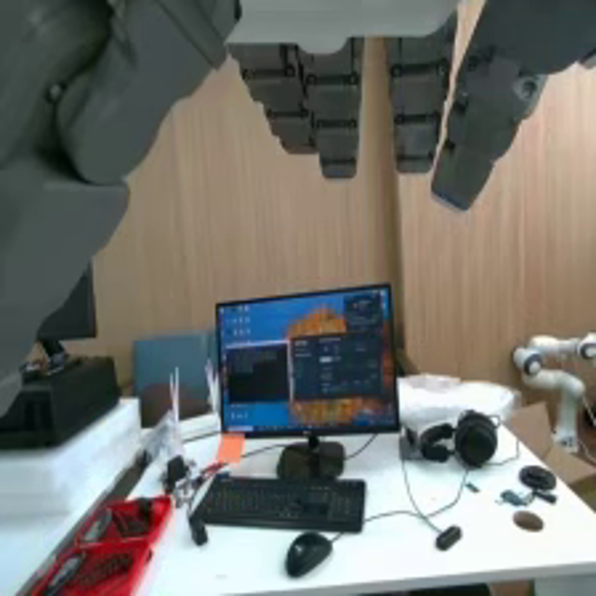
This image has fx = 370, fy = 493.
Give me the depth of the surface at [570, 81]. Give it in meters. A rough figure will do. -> 2.5 metres.
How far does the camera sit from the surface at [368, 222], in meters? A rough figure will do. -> 2.7 metres.
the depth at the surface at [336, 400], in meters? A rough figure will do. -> 1.1 metres.
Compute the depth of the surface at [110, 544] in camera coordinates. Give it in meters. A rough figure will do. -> 0.9 metres.
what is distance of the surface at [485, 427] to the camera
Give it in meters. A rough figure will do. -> 1.0 metres.
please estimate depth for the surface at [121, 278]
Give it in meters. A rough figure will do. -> 2.8 metres.
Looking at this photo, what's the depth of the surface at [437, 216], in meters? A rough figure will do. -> 2.5 metres.
